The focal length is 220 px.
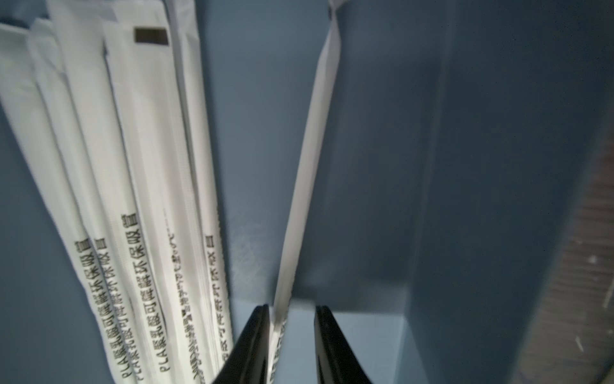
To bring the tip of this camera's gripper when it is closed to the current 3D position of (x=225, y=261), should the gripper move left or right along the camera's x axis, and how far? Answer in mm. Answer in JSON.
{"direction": "left", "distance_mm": 33}

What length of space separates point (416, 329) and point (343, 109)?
9.1 centimetres

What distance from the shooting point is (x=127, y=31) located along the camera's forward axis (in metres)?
0.071

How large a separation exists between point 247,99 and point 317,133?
27 millimetres

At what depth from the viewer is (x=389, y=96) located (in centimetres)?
7.1

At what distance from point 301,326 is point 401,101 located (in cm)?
10.0

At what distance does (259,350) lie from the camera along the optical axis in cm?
7.4

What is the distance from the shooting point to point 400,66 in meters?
0.069

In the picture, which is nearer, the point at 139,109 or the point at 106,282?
the point at 139,109

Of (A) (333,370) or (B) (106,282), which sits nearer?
(A) (333,370)

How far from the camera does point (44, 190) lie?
0.281 feet

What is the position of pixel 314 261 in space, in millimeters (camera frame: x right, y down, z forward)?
(7, 28, 93)

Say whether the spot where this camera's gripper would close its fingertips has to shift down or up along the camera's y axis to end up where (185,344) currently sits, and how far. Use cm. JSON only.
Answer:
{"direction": "down", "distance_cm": 1.9}

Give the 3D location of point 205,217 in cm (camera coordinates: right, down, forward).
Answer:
(-3.8, 1.0, 8.8)

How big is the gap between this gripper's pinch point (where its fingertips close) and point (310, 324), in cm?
1.2

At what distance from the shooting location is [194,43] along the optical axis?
0.071m

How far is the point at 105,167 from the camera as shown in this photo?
0.273 ft

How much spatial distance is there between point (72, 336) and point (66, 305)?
17 millimetres

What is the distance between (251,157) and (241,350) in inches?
2.38

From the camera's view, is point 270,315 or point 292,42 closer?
point 292,42

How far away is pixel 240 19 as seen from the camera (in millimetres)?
70

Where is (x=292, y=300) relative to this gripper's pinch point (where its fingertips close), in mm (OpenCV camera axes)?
(-3, -4, 5)

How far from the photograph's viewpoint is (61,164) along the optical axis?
8.4 cm

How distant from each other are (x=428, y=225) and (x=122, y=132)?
120mm

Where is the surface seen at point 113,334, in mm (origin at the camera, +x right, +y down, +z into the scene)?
(-92, 66, 107)
